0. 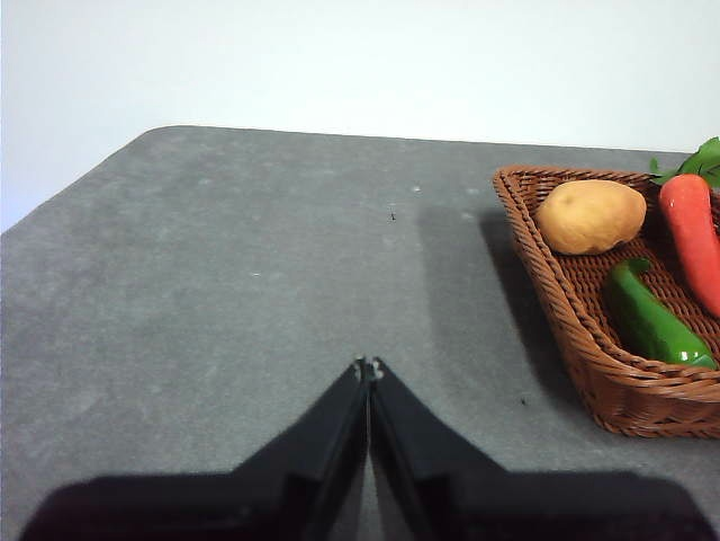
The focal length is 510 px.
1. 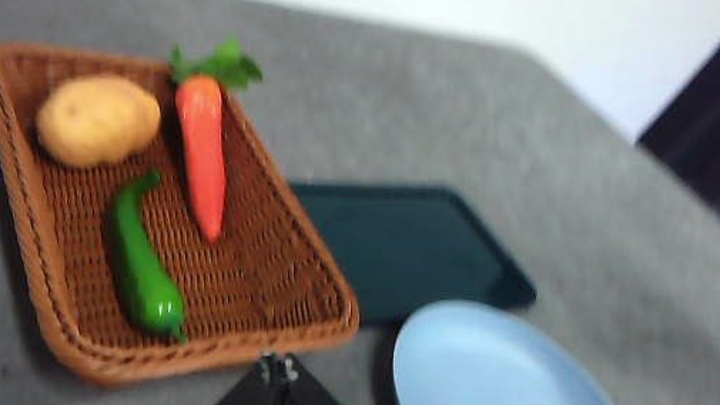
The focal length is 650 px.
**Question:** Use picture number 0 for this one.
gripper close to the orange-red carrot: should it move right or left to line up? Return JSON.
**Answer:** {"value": "right"}

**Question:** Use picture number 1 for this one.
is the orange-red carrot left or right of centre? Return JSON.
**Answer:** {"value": "left"}

